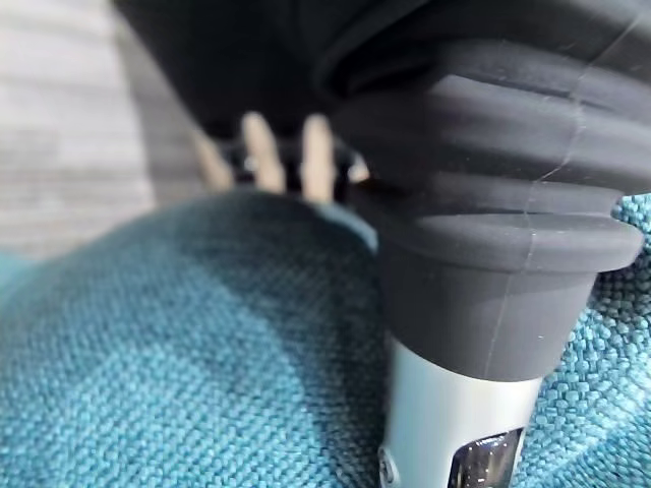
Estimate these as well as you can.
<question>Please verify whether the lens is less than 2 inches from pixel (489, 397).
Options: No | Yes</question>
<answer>No</answer>
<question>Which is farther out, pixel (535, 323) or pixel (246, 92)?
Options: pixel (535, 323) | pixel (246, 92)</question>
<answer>pixel (246, 92)</answer>
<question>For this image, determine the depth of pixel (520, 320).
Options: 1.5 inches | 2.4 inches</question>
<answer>2.4 inches</answer>
